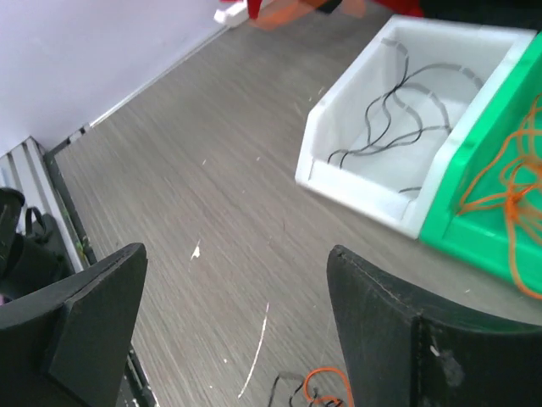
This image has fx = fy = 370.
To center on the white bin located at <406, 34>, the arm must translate right.
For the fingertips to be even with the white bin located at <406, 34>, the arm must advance 26.3 cm.
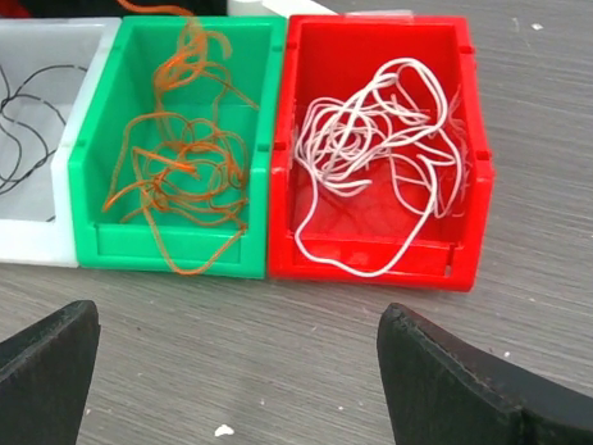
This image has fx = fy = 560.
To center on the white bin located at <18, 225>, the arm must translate left.
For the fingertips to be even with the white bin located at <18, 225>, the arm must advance 15.7 cm.
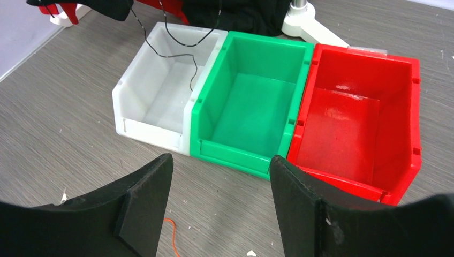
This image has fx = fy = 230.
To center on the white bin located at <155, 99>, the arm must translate left.
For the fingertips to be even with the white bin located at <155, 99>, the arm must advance 21.0 cm.
